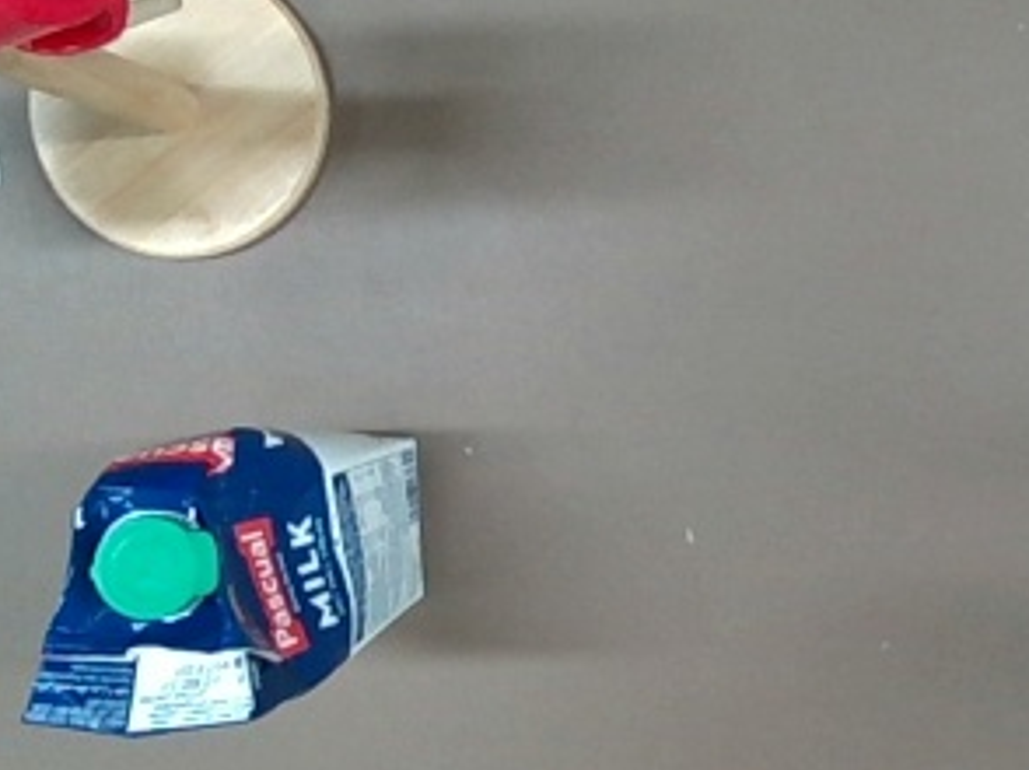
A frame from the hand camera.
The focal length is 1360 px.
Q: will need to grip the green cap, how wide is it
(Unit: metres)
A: around 0.036 m
